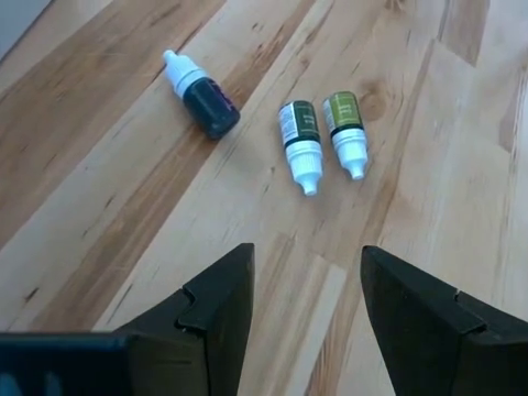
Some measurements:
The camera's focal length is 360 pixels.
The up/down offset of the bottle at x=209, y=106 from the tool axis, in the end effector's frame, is 1.6 in up.
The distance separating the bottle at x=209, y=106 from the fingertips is 4.0 in.
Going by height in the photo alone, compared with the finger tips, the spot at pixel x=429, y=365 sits lower.
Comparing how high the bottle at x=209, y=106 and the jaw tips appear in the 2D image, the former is higher.
